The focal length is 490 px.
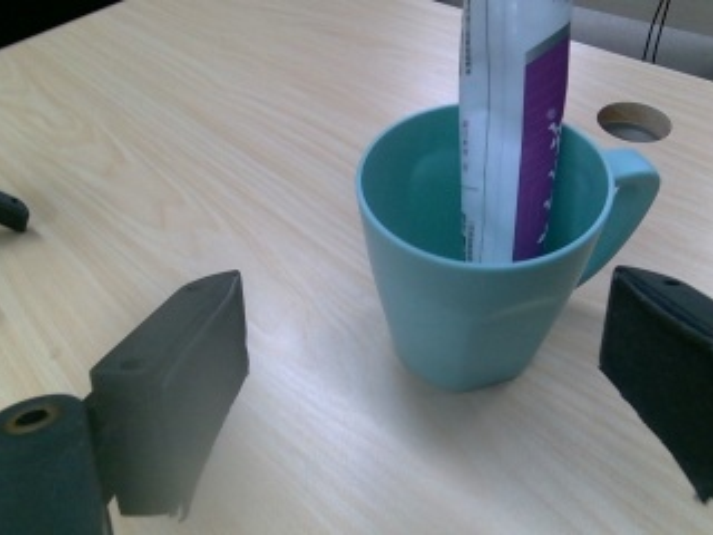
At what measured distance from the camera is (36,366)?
0.848ft

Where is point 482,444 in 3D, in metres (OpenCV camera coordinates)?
(0.054, 0.076, 0.204)

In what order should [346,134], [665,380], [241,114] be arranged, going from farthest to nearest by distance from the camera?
1. [241,114]
2. [346,134]
3. [665,380]

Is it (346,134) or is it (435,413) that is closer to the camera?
(435,413)

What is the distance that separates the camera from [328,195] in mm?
318

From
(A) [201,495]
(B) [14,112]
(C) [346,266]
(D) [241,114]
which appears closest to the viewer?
(A) [201,495]

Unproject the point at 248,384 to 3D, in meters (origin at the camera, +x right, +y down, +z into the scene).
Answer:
(-0.052, 0.056, 0.236)

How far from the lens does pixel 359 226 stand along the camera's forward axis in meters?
0.296

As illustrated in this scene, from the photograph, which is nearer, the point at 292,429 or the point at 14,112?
the point at 292,429

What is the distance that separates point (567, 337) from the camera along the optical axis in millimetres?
232

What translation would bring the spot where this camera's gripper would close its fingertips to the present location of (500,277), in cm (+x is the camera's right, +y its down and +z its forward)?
(2.7, -0.3, 2.9)

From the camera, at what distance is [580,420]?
0.205 m

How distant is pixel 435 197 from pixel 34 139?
0.354m

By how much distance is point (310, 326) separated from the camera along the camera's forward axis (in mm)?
253

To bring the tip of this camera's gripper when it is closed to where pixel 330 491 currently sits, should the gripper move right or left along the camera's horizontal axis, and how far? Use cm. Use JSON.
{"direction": "left", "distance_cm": 2.5}

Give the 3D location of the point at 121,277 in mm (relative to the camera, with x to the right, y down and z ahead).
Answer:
(-138, 6, 292)

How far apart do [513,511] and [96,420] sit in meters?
0.171

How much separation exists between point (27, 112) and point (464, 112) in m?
0.417

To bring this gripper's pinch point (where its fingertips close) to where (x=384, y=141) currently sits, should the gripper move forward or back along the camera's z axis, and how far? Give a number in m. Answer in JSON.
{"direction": "forward", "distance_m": 0.073}

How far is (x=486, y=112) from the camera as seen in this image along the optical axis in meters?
0.173

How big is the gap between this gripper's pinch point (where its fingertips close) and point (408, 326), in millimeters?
78

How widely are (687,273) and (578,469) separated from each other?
130 mm

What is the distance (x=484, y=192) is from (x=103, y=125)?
0.347m

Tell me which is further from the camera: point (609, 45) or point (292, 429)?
point (609, 45)

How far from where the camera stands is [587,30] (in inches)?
55.08

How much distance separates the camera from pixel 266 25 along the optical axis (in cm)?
49.4

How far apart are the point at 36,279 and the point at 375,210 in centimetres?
22.9
